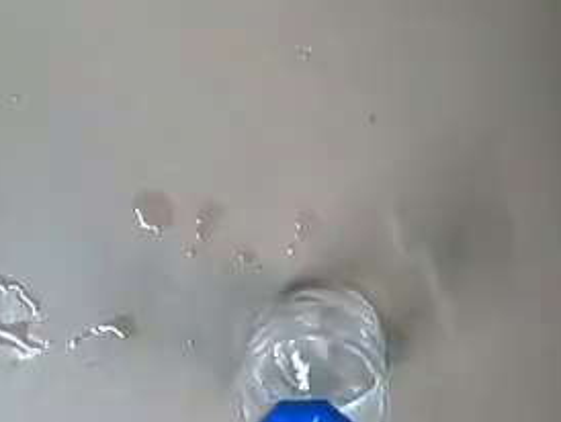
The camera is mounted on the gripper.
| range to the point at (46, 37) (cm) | 32.8 |
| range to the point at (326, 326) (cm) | 29.0 |
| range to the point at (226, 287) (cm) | 33.8 |
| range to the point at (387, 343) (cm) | 33.4 |
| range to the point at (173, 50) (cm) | 32.3 |
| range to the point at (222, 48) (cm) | 32.1 |
